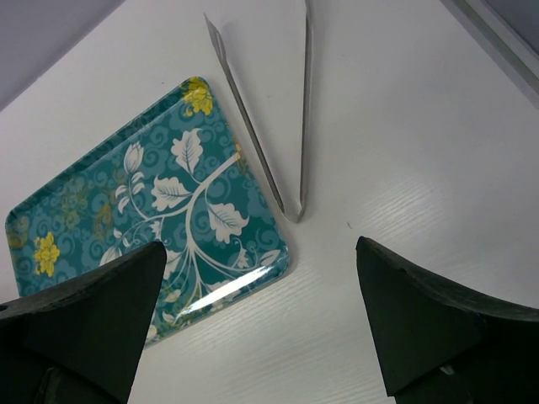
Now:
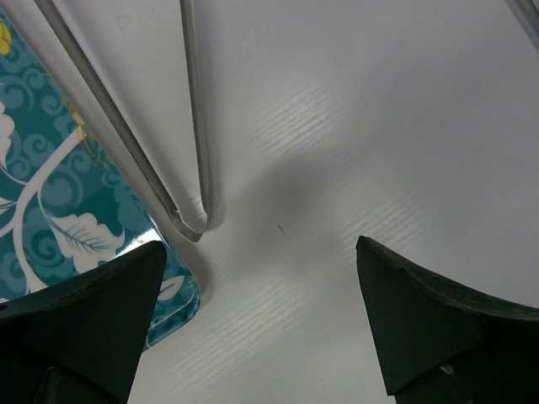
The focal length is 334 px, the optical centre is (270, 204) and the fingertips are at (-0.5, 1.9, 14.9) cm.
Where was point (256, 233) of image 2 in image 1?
[332, 227]
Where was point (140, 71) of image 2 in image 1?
[275, 124]
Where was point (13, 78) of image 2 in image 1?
[208, 127]
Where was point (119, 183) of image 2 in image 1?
[251, 186]
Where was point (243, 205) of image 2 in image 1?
[326, 208]
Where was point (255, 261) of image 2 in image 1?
[329, 247]
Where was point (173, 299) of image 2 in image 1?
[271, 265]
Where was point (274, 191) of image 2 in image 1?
[347, 200]
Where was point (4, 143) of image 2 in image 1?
[195, 160]
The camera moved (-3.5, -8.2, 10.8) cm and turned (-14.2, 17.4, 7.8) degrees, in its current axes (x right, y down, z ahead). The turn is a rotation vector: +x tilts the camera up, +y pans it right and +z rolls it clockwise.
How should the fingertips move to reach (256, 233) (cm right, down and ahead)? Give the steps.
Match in image 1: (332, 227)
Lens distortion: small
Without the rotation = (332, 227) rotated by (14.2, -17.4, -7.8) degrees = (226, 142)
Parallax in y = 142 − 233 = -91 px
Pixels from centre = 142 − 204 = -62 px
Depth = (focal length × move down − pixels from centre × move ahead) / parallax = (334 × (-8.2) − (-62) × 10.8) / (-91) = (-2738.8 − (-669.6)) / (-91) = -2069.2 / (-91) = 22.7 cm
Right of the camera = (x − centre x) × depth / focal length = (256 − 270) × 22.7 / 334 = -1.0 cm
Down from the camera = (y − centre y) × depth / focal length = (233 − 204) × 22.7 / 334 = 2.0 cm
Offset = (right, down, depth) − fingertips = (-1.0, 2.0, 22.7) − (-0.5, 1.9, 14.9) = (-0.5, 0.1, 7.8) cm
Would the fingertips close on that exact spot? no
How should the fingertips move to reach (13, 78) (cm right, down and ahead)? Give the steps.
Match in image 1: (208, 127)
Lens distortion: small
Without the rotation = (208, 127) rotated by (14.2, -17.4, -7.8) degrees = (61, 35)
Parallax in x = 61 − 13 = 48 px
Pixels from centre = 61 − 270 = -209 px
Depth = (focal length × move right − pixels from centre × move ahead) / parallax = (334 × (-3.5) − (-209) × 10.8) / 48 = (-1169 − (-2257.2)) / 48 = 1088.2 / 48 = 22.7 cm
Right of the camera ≈ -17.7 cm
Down from the camera ≈ -8.7 cm
Offset = (right, down, depth) − fingertips = (-17.7, -8.7, 22.7) − (-0.5, 1.9, 14.9) = (-17.2, -10.6, 7.8) cm
Would the fingertips close on that exact spot? no
